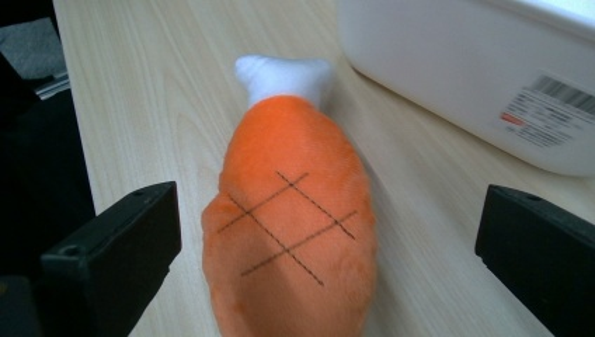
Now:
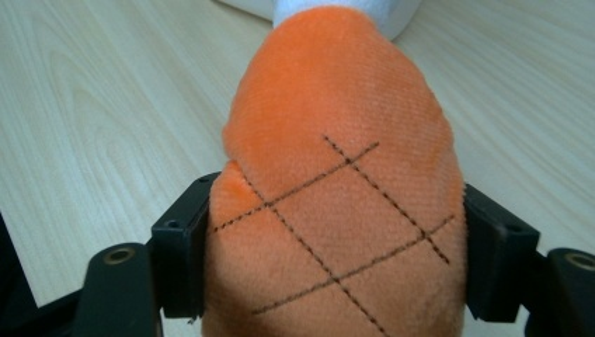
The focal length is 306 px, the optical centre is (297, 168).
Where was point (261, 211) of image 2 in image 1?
moved
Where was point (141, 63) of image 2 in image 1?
hidden
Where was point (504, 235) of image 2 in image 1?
on the gripper
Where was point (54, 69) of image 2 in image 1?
[179, 136]
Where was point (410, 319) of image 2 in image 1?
moved
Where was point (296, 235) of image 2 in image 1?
moved
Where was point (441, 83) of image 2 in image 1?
out of view
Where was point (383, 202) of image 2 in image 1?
moved
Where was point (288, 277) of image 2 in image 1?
moved
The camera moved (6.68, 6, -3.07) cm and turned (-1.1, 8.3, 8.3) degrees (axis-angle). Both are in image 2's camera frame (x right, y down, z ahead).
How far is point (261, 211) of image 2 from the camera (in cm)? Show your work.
In image 1: it moved, so can't triangulate
Depth ≈ 6.8 cm
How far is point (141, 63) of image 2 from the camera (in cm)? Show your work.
In image 1: hidden, so can't triangulate
Depth ≈ 21.5 cm
